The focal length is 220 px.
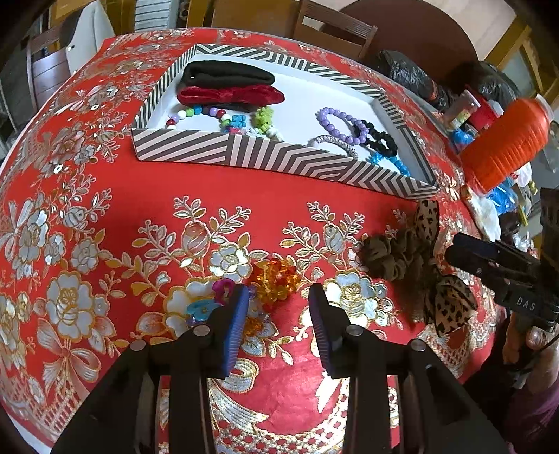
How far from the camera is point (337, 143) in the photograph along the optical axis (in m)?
0.229

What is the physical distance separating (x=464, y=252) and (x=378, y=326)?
0.103 meters

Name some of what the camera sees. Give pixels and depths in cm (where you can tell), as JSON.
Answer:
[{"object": "orange ribbed container", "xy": [504, 142]}, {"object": "table", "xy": [243, 216], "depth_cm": 16.0}]

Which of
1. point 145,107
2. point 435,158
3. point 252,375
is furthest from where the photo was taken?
point 435,158

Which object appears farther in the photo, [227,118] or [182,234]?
[227,118]

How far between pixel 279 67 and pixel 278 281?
31.8 cm

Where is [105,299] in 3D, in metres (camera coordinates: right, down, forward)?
(-0.115, 0.047, 0.102)

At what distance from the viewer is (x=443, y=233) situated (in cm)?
19.0

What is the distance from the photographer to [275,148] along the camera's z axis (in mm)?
156

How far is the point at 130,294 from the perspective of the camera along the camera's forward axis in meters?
0.111

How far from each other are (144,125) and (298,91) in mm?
219

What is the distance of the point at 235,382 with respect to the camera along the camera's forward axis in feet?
0.351

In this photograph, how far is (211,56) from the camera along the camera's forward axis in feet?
0.779

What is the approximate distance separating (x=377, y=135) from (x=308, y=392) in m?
0.315

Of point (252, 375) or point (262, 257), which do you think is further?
point (262, 257)

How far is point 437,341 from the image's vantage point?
161 mm

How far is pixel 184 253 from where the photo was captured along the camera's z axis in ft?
0.442

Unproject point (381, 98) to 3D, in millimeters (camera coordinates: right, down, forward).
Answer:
(185, -235, 311)
